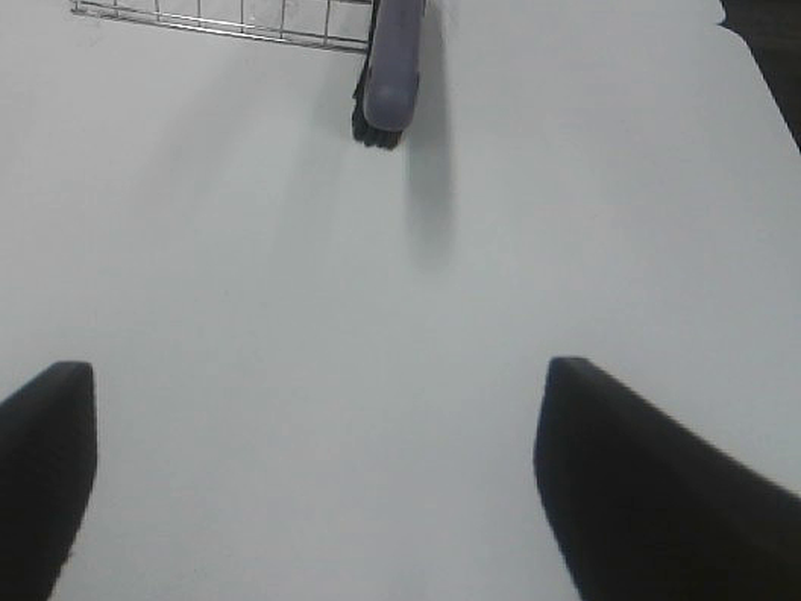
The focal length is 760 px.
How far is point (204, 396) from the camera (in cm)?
41.4
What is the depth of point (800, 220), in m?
0.540
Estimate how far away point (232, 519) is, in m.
0.368
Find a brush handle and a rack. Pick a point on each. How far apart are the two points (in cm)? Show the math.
Brush handle: pixel (387, 97), depth ≈ 40.5 cm
Rack: pixel (263, 2), depth ≈ 70.8 cm
Gap across the image ≈ 16.1 cm
Depth gap = 70.8 - 40.5 = 30.3 cm
Total distance = √(gap across the image² + depth gap²) = √(16.1² + 30.3²) = 34.3 cm
